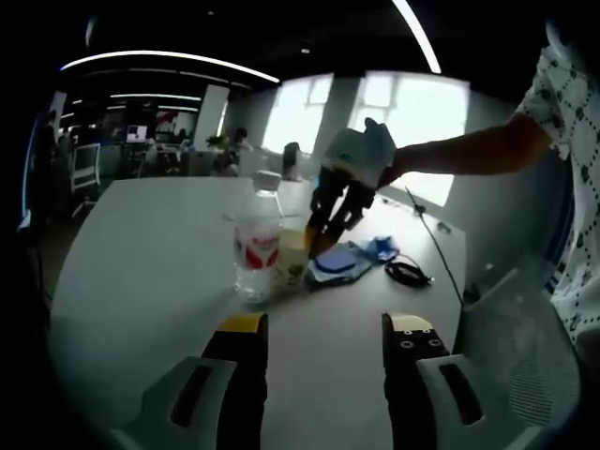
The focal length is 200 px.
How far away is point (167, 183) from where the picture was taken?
669 mm

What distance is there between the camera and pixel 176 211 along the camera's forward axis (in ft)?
1.490

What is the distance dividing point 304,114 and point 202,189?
3422 millimetres

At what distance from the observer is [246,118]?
4608 mm

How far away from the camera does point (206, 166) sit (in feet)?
8.514

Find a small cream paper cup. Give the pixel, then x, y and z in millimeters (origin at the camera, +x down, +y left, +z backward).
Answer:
(292,259), at (40, 38, -284)

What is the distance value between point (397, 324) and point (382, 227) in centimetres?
77.8

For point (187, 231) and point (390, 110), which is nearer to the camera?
point (187, 231)

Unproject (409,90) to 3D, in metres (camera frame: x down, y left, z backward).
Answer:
(-2.026, -1.289, -2.123)

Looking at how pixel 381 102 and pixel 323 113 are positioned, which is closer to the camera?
pixel 381 102

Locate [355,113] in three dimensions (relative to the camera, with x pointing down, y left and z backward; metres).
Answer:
(-1.884, -0.581, -2.768)

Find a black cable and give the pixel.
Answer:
(407, 273)

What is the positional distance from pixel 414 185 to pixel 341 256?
2.327 metres

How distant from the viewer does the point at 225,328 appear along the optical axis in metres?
0.083

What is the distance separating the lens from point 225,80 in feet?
11.941

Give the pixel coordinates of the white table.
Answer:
(141, 253)

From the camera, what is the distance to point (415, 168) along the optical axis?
0.277 meters

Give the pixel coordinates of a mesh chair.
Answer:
(511, 347)

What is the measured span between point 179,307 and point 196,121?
18.977 ft

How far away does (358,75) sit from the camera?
254.9 cm

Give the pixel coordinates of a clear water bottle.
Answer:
(256, 246)

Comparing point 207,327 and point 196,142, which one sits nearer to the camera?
point 207,327
